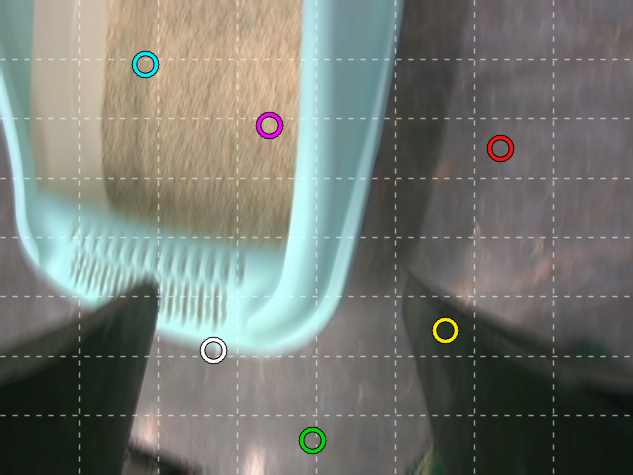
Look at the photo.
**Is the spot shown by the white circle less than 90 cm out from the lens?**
yes

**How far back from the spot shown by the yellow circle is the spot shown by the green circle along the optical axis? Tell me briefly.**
About 32.5 cm further away.

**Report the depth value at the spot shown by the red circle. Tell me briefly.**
35.7 cm or so.

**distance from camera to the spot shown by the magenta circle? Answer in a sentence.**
It's about 40.5 cm away.

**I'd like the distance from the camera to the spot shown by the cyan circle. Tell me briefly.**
About 43.2 cm.

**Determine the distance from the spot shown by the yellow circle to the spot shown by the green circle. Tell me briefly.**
About 37.6 cm apart.

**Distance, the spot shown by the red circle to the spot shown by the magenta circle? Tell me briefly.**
Estimated: 20.3 cm.

